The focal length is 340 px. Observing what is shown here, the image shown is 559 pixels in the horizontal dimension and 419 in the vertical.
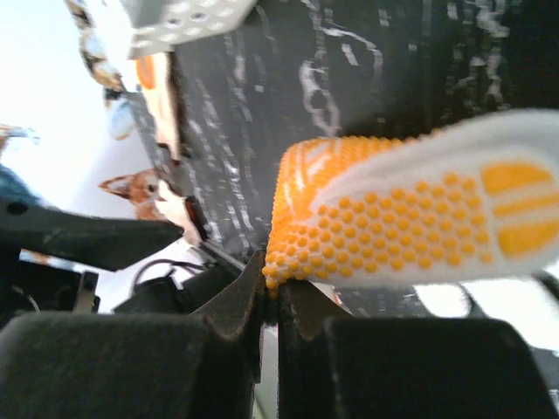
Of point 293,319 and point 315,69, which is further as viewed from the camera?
point 315,69

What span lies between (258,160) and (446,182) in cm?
19.6

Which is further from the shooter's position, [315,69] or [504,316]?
[315,69]

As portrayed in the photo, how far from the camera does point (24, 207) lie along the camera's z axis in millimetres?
173

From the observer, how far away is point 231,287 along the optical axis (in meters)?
0.098

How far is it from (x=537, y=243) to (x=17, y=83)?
751mm

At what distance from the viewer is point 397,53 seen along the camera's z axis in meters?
0.141

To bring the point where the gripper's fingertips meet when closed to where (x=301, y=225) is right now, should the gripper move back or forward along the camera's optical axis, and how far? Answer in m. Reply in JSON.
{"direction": "back", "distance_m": 0.034}

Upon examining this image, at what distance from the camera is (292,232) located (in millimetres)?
117

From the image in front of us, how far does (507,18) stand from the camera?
10.5 cm

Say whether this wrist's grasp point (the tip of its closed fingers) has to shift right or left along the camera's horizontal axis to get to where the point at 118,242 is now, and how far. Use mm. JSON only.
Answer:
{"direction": "left", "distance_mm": 79}

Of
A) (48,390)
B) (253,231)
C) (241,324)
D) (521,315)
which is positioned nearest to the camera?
(48,390)

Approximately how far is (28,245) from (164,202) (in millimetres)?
462

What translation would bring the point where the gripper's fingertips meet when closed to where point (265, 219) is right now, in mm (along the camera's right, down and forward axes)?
(-12, -14, 172)

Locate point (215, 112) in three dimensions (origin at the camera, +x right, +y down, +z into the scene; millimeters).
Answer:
(-60, -94, 317)

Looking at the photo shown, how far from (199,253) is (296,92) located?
0.414m

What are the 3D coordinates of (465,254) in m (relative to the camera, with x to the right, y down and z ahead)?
(0.053, 0.012, 0.097)

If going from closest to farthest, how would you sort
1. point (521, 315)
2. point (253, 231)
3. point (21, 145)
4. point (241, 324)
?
point (241, 324) → point (521, 315) → point (253, 231) → point (21, 145)

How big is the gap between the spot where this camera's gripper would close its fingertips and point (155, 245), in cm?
6.9

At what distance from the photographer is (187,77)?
13.32 inches

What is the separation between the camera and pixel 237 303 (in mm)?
86

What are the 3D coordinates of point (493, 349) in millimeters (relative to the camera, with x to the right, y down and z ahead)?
(20, 13, 31)

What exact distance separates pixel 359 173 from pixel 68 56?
703mm

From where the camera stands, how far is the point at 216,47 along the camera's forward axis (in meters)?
0.265

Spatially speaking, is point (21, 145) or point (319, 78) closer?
point (319, 78)

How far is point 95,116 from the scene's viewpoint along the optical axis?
25.75 inches

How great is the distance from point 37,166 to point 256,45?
0.580 metres
